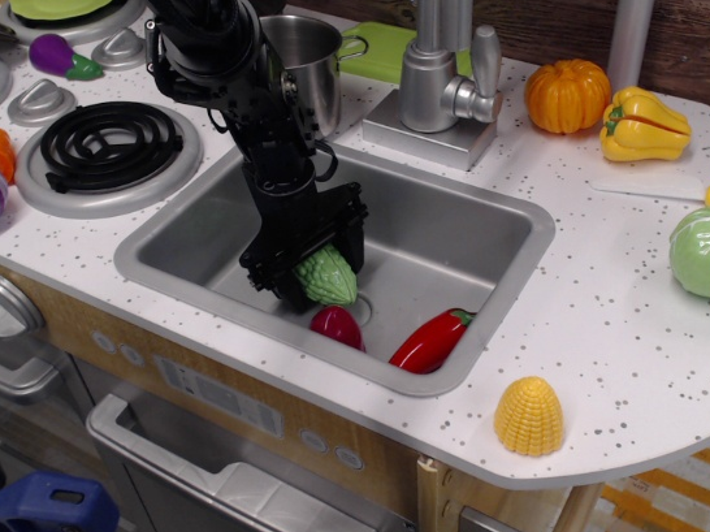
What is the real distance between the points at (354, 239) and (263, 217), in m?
0.067
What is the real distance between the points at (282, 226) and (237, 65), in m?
0.169
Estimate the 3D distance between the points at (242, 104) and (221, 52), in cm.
6.3
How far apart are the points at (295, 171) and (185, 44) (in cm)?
14.3
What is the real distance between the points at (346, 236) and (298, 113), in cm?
12.4
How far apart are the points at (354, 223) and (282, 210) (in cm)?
6.5
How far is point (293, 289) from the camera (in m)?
0.557
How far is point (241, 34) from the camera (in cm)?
38.3
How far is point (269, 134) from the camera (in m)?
0.489
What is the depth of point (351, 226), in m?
0.566
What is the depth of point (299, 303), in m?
0.571
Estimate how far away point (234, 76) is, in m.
0.392
